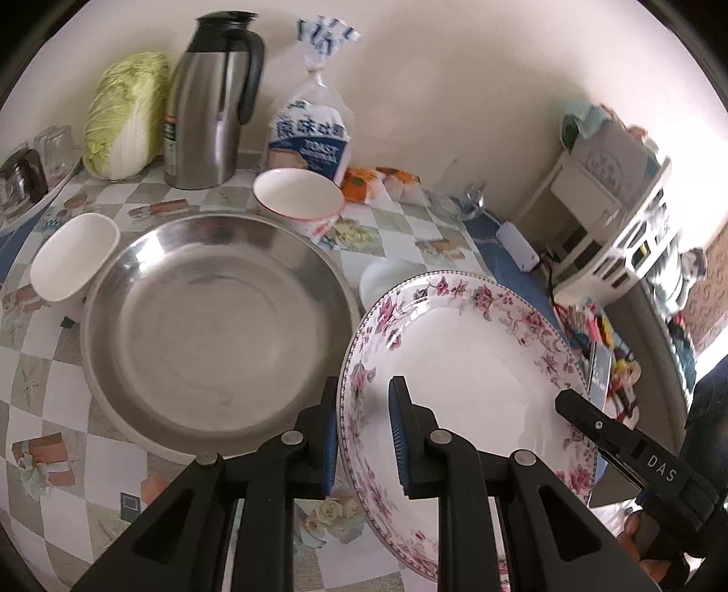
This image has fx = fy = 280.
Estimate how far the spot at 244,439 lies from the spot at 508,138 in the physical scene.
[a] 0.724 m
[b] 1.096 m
a

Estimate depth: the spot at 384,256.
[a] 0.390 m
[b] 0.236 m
a

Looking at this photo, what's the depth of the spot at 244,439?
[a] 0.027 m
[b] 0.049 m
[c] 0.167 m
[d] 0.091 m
c

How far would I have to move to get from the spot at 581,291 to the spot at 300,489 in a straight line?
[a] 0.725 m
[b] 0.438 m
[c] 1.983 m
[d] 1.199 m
a

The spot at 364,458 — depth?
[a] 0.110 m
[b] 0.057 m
a

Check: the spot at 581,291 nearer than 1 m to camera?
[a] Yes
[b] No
a

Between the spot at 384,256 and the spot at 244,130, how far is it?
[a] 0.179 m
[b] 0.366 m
b

